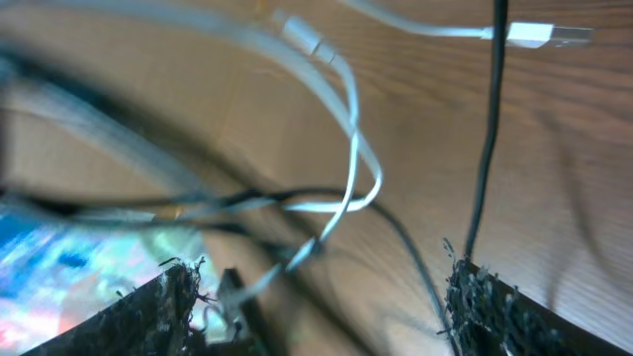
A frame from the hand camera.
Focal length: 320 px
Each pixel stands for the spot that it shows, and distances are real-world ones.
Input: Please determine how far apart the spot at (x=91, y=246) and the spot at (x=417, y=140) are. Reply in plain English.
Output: Around 89.3 cm.
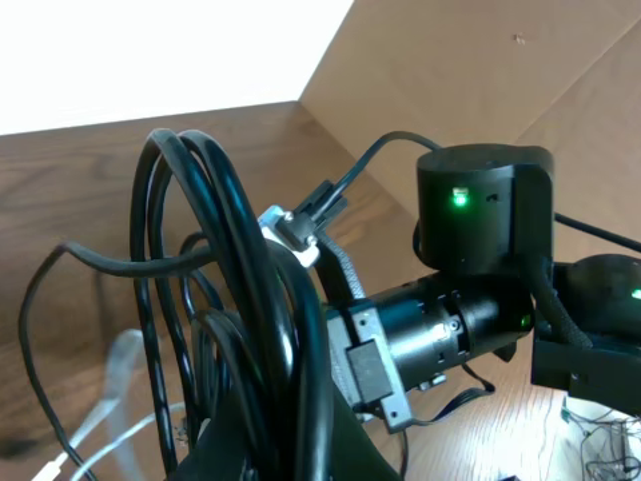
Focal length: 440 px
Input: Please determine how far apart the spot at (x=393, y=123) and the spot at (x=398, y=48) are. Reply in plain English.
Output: Around 13.9 cm.
